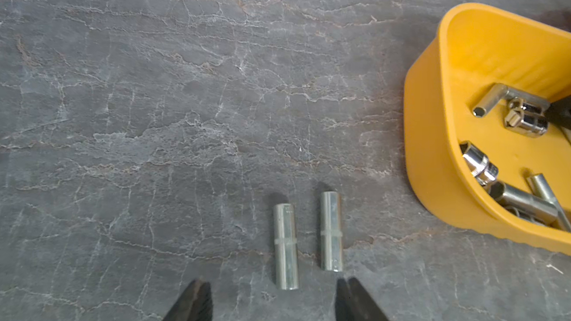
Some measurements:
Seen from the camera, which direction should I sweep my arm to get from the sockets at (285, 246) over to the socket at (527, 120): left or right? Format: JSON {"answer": "right"}
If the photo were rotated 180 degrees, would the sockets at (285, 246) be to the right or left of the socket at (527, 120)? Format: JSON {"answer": "right"}
